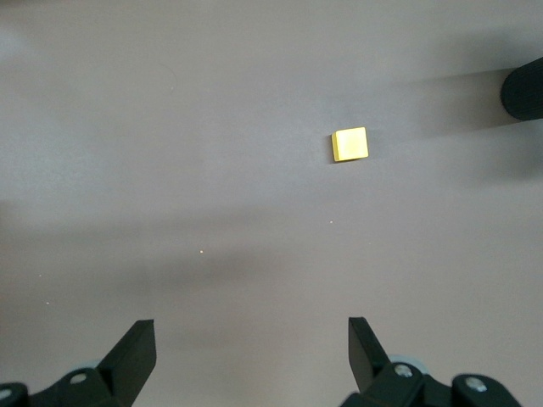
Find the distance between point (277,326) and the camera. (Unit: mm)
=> I'd say 621 millimetres.
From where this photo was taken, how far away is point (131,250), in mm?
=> Estimated at 608 millimetres.
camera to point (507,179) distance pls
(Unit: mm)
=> I'd say 589 millimetres.
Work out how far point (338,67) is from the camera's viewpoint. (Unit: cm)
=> About 57.3 centimetres.
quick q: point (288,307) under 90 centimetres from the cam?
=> yes
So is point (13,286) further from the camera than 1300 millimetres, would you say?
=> no
